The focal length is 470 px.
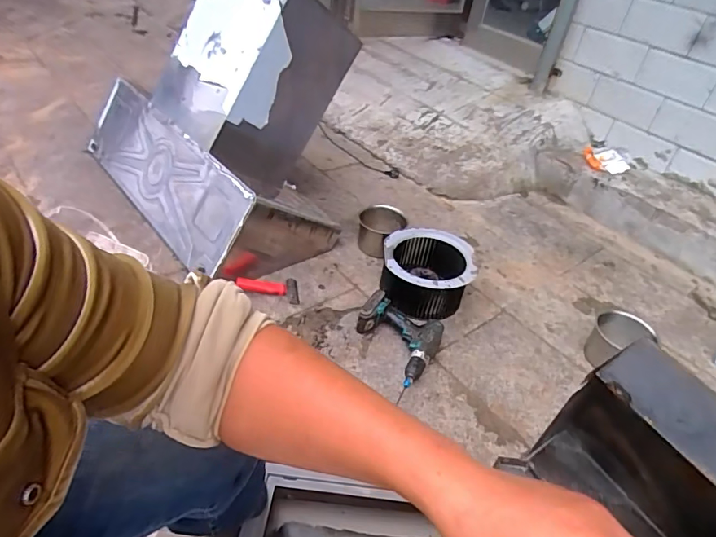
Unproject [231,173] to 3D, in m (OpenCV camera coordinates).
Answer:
(-0.323, -0.246, 1.229)

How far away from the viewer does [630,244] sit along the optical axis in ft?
5.52

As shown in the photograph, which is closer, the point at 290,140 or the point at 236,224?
the point at 236,224

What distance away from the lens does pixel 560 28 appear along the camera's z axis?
2.24 metres

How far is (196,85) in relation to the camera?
139.2 centimetres

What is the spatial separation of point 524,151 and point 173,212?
1425mm

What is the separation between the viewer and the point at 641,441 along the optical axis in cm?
35.7

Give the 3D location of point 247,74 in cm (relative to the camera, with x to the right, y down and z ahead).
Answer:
(-29.1, -51.4, 126.4)

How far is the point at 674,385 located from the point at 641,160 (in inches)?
78.86

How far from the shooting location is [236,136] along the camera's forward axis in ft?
4.31

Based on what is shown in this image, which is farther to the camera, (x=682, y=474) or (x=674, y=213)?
(x=674, y=213)

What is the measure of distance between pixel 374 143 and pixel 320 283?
0.94 meters

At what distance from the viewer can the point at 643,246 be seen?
1671mm

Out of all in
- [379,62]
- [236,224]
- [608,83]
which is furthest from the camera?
[379,62]

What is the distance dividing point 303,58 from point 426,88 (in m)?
1.12

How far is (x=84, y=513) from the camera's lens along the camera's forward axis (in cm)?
41.3

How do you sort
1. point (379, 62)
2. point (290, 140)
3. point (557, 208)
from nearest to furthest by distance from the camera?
point (290, 140), point (557, 208), point (379, 62)

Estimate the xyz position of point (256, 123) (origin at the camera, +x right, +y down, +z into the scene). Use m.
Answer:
(-0.281, -0.404, 1.323)

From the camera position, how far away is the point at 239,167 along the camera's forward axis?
1315 millimetres

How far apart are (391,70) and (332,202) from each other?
1140 mm

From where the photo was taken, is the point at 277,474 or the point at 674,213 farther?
the point at 674,213

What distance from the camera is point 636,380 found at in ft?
0.92

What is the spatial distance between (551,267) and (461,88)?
1196 millimetres
